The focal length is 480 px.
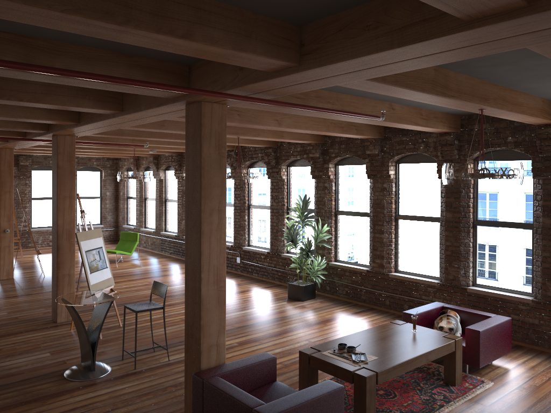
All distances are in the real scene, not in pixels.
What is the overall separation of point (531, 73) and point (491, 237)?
11.3ft

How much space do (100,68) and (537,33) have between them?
3063mm

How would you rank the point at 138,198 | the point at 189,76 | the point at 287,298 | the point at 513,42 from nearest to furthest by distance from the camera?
the point at 513,42
the point at 189,76
the point at 287,298
the point at 138,198

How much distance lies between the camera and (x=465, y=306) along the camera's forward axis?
748 cm

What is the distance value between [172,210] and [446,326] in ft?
34.7

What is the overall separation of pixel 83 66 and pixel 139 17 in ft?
4.86

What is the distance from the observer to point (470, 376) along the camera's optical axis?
5.69 meters

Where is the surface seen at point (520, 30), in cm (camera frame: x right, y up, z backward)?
(119, 75, -232)

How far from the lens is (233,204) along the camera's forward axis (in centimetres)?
1251

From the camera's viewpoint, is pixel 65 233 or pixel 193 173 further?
pixel 65 233

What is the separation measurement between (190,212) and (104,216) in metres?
14.2

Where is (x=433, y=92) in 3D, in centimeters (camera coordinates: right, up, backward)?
(142, 83, -429)

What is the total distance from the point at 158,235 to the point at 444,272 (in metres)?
10.0

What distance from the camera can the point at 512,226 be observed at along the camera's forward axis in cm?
710

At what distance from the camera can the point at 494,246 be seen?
732cm

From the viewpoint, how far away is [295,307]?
884cm

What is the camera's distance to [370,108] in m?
6.03

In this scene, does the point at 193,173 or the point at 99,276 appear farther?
the point at 99,276

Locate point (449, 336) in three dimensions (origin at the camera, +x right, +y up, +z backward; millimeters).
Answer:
(2011, -1761, -5524)

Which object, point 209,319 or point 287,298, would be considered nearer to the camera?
point 209,319

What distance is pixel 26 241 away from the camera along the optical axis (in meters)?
15.9

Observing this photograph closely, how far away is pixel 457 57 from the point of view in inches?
112

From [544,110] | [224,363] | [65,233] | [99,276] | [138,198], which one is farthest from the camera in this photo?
[138,198]
